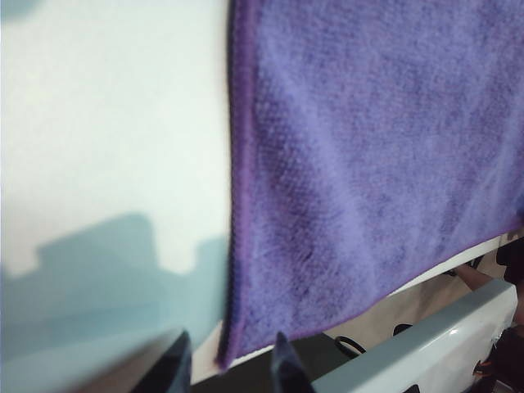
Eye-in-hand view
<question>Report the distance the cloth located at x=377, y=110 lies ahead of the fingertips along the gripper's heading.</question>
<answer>7.1 cm.</answer>
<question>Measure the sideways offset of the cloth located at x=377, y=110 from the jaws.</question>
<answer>Right 4.8 cm.</answer>
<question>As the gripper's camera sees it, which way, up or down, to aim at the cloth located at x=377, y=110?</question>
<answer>Up.</answer>
